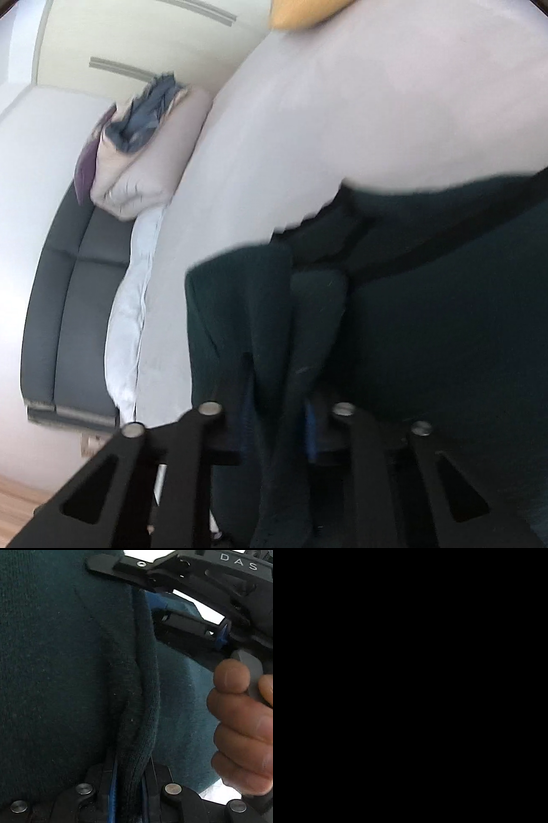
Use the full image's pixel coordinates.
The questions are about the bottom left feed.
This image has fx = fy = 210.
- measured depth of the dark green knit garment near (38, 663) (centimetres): 9
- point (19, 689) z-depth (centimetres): 9
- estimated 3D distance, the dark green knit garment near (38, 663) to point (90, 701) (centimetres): 3
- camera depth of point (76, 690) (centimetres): 10
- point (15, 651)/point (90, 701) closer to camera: point (15, 651)
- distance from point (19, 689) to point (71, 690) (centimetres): 3
